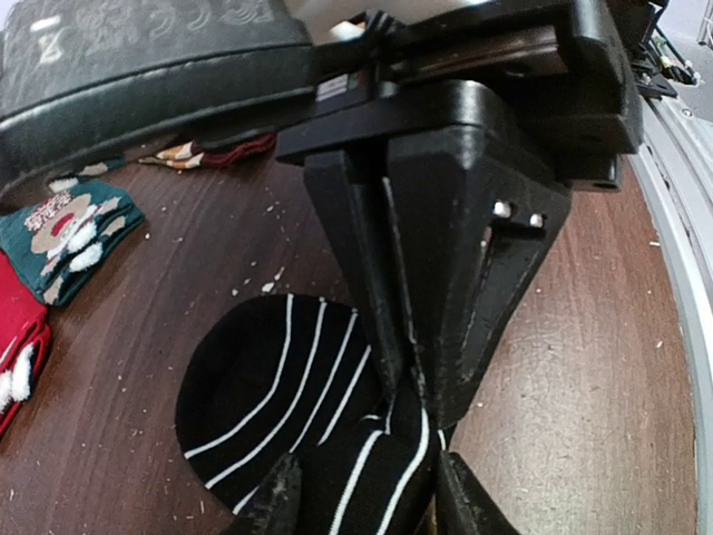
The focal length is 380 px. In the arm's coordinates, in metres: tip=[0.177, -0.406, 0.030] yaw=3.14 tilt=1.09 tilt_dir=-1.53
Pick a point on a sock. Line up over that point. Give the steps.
Sock: pixel (58, 240)
Spot straight below the gripper: (369, 469)
Error right in the picture ≈ -0.203 m
Error up in the picture ≈ 0.118 m
Picture right, in the arm's axes = (cos(yaw), sin(yaw)) = (cos(3.14), sin(3.14)) = (-1.000, 0.002)
Picture up, in the arm's axes = (-sin(yaw), cos(yaw)) = (-0.002, -1.000)
Move = error right × picture right + error up × picture up = -0.203 × (-1.000, 0.002) + 0.118 × (-0.002, -1.000) = (0.203, -0.118) m
Goal = tip + move = (0.177, -0.406) + (0.203, -0.118) = (0.380, -0.524) m
Length of the move = √(0.203² + (-0.118)²) = 0.235 m
Lined up before moving (within 0.02 m)? 0.235 ≥ 0.02, so no
